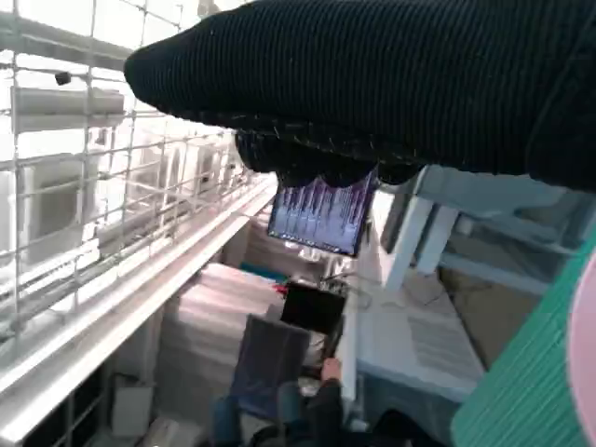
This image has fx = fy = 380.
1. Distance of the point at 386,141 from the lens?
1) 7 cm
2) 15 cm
1
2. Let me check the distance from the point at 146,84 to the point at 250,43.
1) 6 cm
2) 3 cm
2
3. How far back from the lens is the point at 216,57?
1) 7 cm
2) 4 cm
1
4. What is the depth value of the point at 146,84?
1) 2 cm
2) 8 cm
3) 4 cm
2
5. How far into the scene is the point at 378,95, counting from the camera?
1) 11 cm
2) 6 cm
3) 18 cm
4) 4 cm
2
